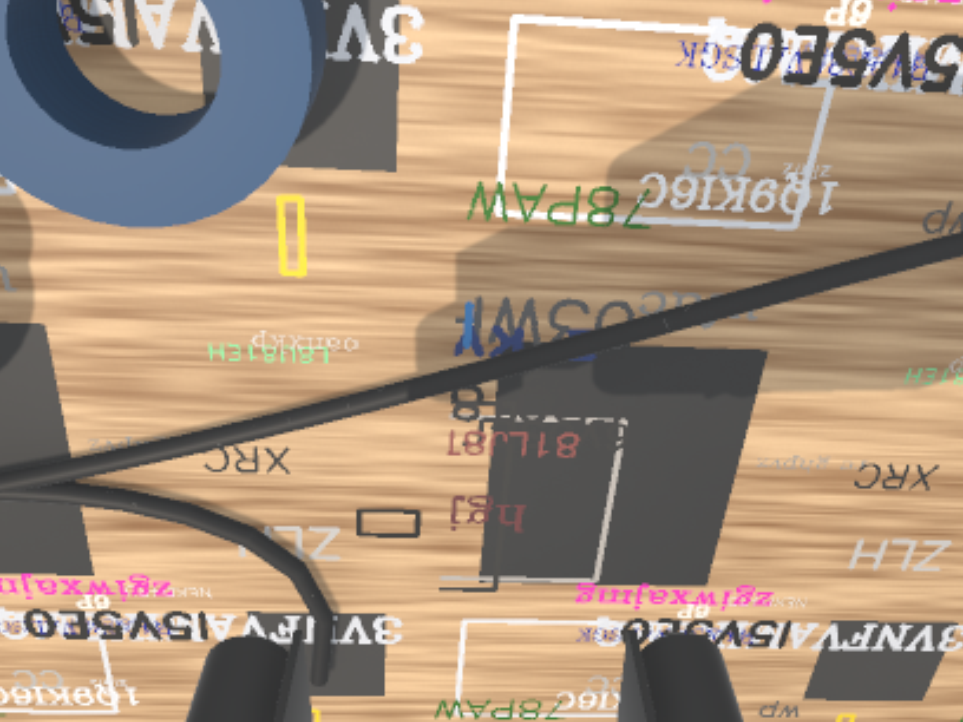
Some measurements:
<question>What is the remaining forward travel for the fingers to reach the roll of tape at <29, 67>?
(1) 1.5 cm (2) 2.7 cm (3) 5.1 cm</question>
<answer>3</answer>
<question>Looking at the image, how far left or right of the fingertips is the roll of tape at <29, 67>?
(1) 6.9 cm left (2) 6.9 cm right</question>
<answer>1</answer>
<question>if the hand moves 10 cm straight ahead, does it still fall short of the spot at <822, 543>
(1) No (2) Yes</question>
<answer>1</answer>
